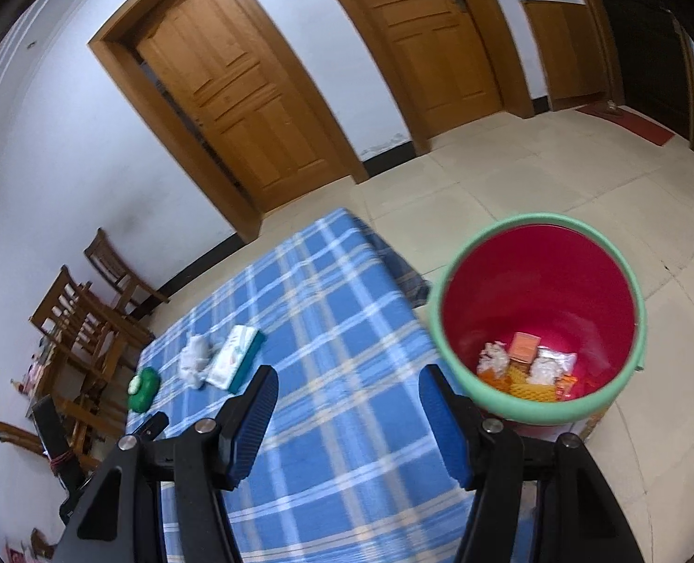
How far does the spot at (558, 195) lie from the point of view of this shot in cm? It's roughly 96.2cm from the lens.
If I'm looking through this camera, how far away is the spot at (182, 437) in cm? Depth: 6.4cm.
Find the depth of the red bin at (539, 299). Give it in cm. 35.9cm or so.
What is the range offset of the spot at (191, 260) behind the spot at (154, 198) in cm? 41.4cm, approximately.
Would you say the spot at (317, 78) sits under 60cm away from the camera? Answer yes or no. no
Answer this for the image: the spot at (223, 346) closer to the camera than the spot at (401, 162)? Answer yes or no. yes
